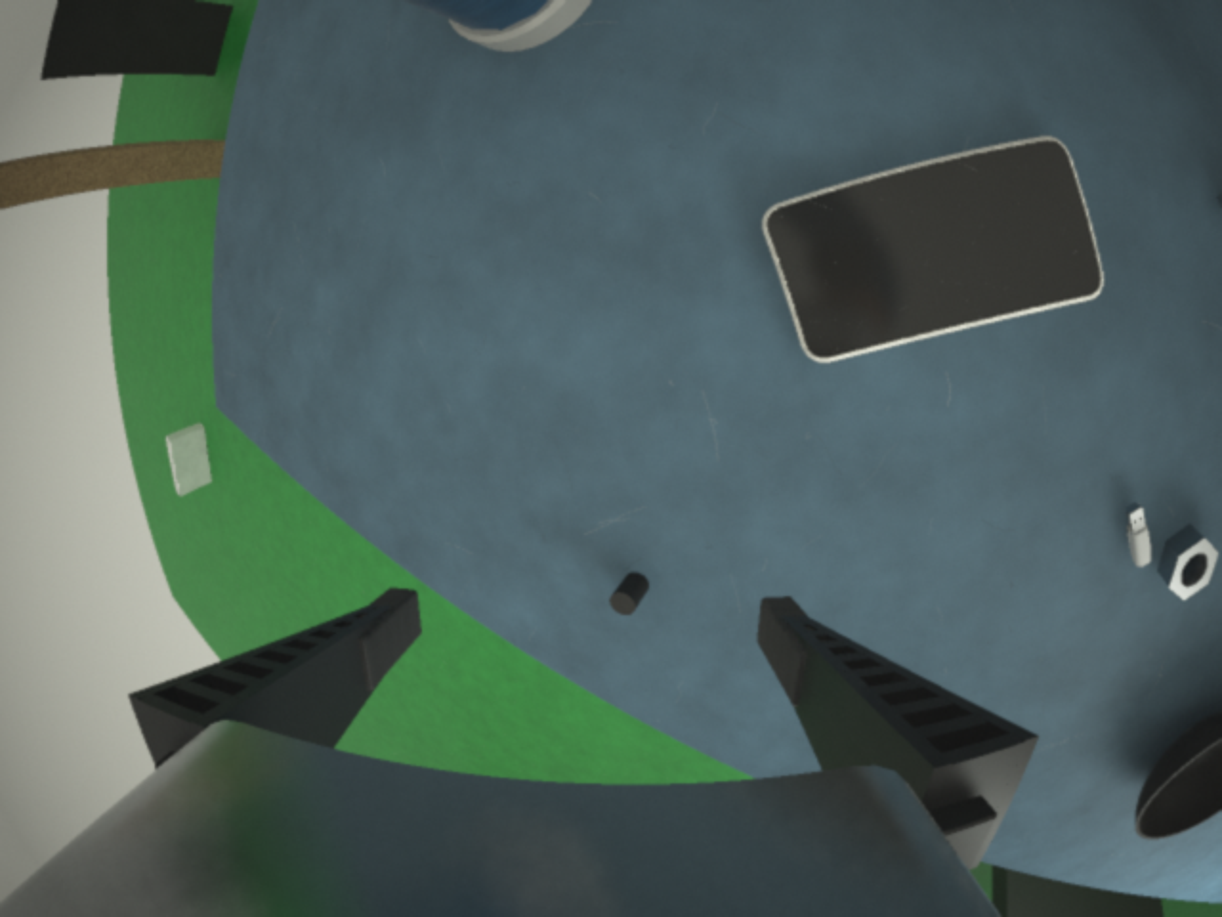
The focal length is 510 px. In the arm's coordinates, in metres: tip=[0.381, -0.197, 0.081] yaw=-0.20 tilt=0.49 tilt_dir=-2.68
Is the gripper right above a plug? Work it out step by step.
Plug: pixel (1138, 535)
Going straight down, the gripper lands at: (700, 467)
Offset right in the picture ≈ 0.236 m
Offset up in the picture ≈ 0.009 m, after correcting for the viewing angle (in raw pixels, the point is below the landing spot)
Picture right, in the arm's axes = (cos(yaw), sin(yaw)) = (cos(-0.20), sin(-0.20)) = (0.980, -0.199)
Picture up, in the arm's axes = (-sin(yaw), cos(yaw)) = (0.199, 0.980)
Move = offset right · picture right + offset up · picture up = 0.236 · (0.980, -0.199) + 0.009 · (0.199, 0.980) = (0.233, -0.038) m
Goal = tip + move = (0.381, -0.197) + (0.233, -0.038) = (0.614, -0.235) m
Distance to move = √(0.233² + (-0.038)²) = 0.236 m
Lined up (within 0.02 m)? 0.236 ≥ 0.02, so no
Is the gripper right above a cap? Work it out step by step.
Cap: pixel (629, 593)
Going straight down, the gripper lands at: (700, 467)
Offset right in the picture ≈ -0.028 m
Offset up in the picture ≈ -0.072 m
Picture right, in the arm's axes = (cos(yaw), sin(yaw)) = (cos(-0.20), sin(-0.20)) = (0.980, -0.199)
Picture up, in the arm's axes = (-sin(yaw), cos(yaw)) = (0.199, 0.980)
Move = offset right · picture right + offset up · picture up = -0.028 · (0.980, -0.199) + (-0.072) · (0.199, 0.980) = (-0.042, -0.065) m
Goal = tip + move = (0.381, -0.197) + (-0.042, -0.065) = (0.339, -0.262) m
Distance to move = √((-0.042)² + (-0.065)²) = 0.077 m
Lined up (within 0.02 m)? 0.077 ≥ 0.02, so no
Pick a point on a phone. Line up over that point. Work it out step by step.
Phone: pixel (934, 247)
Going straight down, the gripper lands at: (700, 467)
Offset right in the picture ≈ 0.098 m
Offset up in the picture ≈ 0.117 m
Picture right, in the arm's axes = (cos(yaw), sin(yaw)) = (cos(-0.20), sin(-0.20)) = (0.980, -0.199)
Picture up, in the arm's axes = (-sin(yaw), cos(yaw)) = (0.199, 0.980)
Move = offset right · picture right + offset up · picture up = 0.098 · (0.980, -0.199) + 0.117 · (0.199, 0.980) = (0.119, 0.095) m
Goal = tip + move = (0.381, -0.197) + (0.119, 0.095) = (0.500, -0.102) m
Distance to move = √(0.119² + 0.095²) = 0.152 m
Lined up before the move (within 0.02 m)? 0.152 ≥ 0.02, so no
